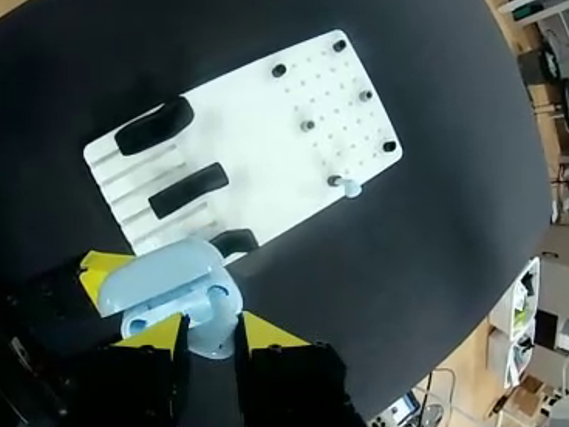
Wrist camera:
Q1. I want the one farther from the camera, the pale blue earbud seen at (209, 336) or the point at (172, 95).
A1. The point at (172, 95).

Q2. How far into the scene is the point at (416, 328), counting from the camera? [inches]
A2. 15.7 inches.

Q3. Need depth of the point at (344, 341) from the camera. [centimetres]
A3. 36.0 centimetres.

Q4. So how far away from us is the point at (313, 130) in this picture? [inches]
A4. 12.3 inches.

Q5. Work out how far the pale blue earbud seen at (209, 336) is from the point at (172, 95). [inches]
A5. 9.4 inches.

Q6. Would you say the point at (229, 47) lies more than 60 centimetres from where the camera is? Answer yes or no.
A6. No.

